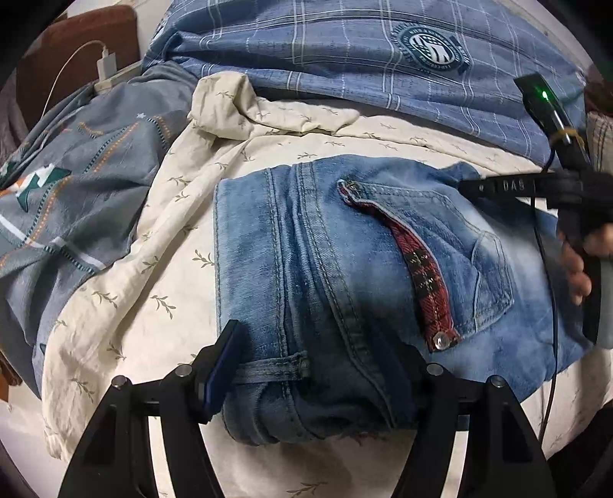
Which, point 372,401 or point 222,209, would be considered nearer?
point 372,401

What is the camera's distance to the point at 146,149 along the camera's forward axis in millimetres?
188

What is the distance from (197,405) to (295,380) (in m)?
0.043

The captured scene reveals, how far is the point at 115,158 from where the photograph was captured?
16.5 cm

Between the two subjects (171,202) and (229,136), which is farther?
(229,136)

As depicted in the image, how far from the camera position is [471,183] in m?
0.170

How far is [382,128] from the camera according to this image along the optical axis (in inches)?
11.88

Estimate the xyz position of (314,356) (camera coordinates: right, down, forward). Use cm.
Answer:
(0.4, 3.9, 9.5)

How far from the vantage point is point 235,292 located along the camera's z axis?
11.0 cm

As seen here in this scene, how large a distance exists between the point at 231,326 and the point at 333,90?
35.8cm

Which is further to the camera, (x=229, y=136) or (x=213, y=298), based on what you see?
(x=229, y=136)

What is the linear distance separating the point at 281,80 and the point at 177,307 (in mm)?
358

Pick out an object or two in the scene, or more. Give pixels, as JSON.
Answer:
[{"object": "black cable", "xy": [554, 345]}, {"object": "rumpled grey quilt", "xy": [77, 192]}]

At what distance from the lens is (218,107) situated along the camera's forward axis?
224mm

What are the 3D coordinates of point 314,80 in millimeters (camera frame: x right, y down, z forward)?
(14, -290, 289)

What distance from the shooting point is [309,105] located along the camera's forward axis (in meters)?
0.322

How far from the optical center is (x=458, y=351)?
0.096 metres

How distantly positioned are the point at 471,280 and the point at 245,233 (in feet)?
0.432
